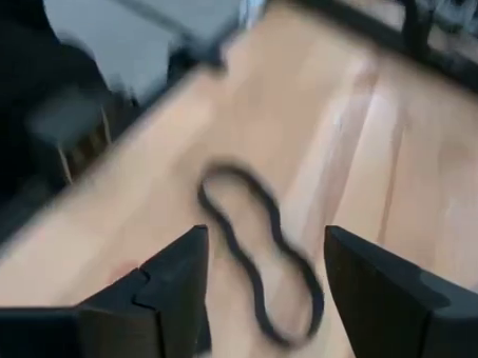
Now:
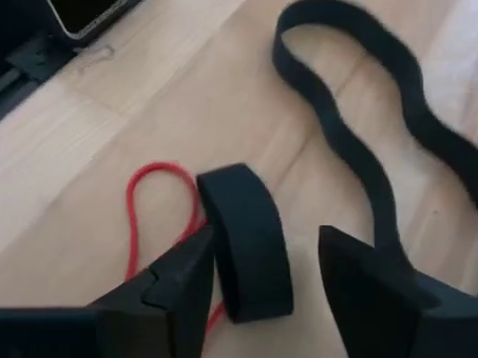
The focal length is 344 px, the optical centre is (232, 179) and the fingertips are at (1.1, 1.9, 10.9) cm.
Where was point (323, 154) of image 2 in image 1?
[227, 259]
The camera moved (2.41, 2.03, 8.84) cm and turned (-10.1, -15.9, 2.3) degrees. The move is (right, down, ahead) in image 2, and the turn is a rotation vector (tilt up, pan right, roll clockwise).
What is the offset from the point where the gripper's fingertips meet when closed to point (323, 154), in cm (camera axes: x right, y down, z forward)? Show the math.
Same point in image 1: (227, 259)
Lens distortion: small
Without the rotation = (227, 259) rotated by (10.1, 15.9, -2.3) degrees = (326, 197)
Parallax in y = 197 - 154 = 43 px
Pixels from centre = 197 - 179 = 18 px
Depth = (focal length * move down - pixels from centre * move ahead) / parallax = (344 * 2.03 - 18 * 8.84) / 43 = (698.32 - 159.12) / 43 = 539.2 / 43 = 12.5 cm
Right of the camera = (x - centre x) * depth / focal length = (323 - 232) * 12.5 / 344 = 3.3 cm
Down from the camera = (y - centre y) * depth / focal length = (154 - 179) * 12.5 / 344 = -0.9 cm
Offset = (right, down, depth) - fingertips = (3.3, -0.9, 12.5) - (1.1, 1.9, 10.9) = (2.2, -2.8, 1.6) cm
Between the fingers? no
